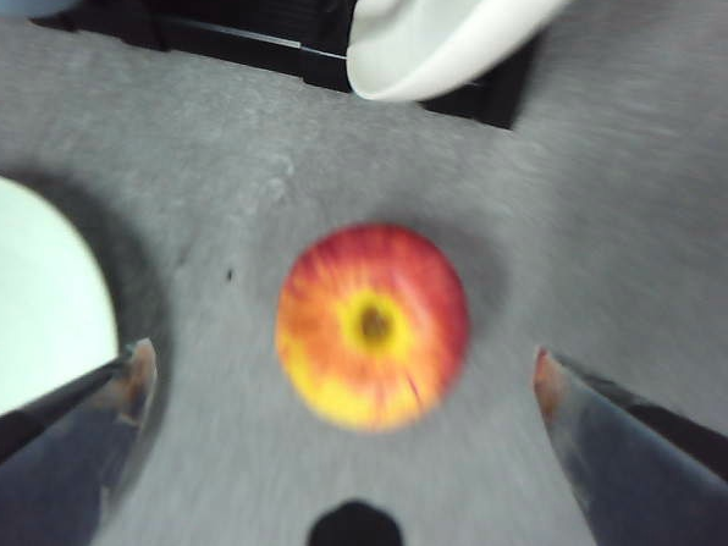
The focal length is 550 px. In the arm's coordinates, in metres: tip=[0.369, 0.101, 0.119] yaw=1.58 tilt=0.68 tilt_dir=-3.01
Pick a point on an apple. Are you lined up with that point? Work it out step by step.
Apple: at (373, 326)
Spot straight below the gripper: (359, 376)
Offset right in the picture ≈ 0.004 m
Offset up in the picture ≈ 0.016 m
Picture right, in the arm's axes = (cos(yaw), sin(yaw)) = (cos(1.58), sin(1.58)) = (-0.009, 1.000)
Picture up, in the arm's axes = (-sin(yaw), cos(yaw)) = (-1.000, -0.009)
Move = offset right · picture right + offset up · picture up = 0.004 · (-0.009, 1.000) + 0.016 · (-1.000, -0.009) = (-0.016, 0.004) m
New position = tip + move = (0.369, 0.101) + (-0.016, 0.004) = (0.353, 0.105) m
Distance to move = √((-0.016)² + 0.004²) = 0.016 m
Lined up (within 0.02 m)? 0.016 < 0.02, so yes
